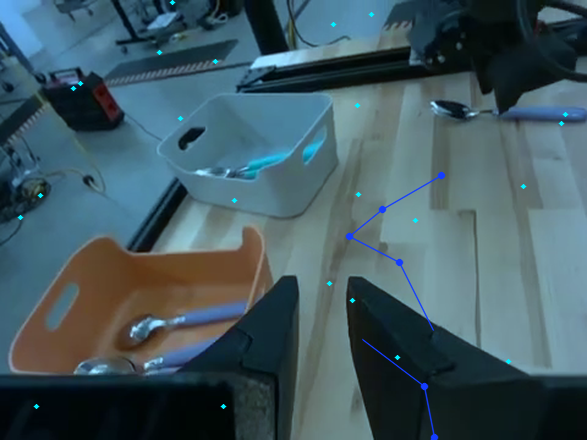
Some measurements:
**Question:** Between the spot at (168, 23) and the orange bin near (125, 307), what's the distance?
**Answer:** 447.2 cm

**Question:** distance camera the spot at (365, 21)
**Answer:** 306.3 cm

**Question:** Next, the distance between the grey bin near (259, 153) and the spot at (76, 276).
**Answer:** 28.3 cm

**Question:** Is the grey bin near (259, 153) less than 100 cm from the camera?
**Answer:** yes

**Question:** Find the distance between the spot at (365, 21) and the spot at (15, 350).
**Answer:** 329.6 cm

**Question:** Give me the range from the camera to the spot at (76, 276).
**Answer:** 37.2 cm

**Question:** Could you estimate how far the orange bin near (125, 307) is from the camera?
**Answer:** 40.8 cm

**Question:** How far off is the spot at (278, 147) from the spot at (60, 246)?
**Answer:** 196.0 cm

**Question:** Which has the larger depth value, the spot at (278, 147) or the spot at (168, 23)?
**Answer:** the spot at (168, 23)

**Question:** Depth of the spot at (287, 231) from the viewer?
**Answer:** 43.5 cm

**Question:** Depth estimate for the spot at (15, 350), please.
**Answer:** 30.7 cm

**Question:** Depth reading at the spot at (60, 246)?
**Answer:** 206.4 cm

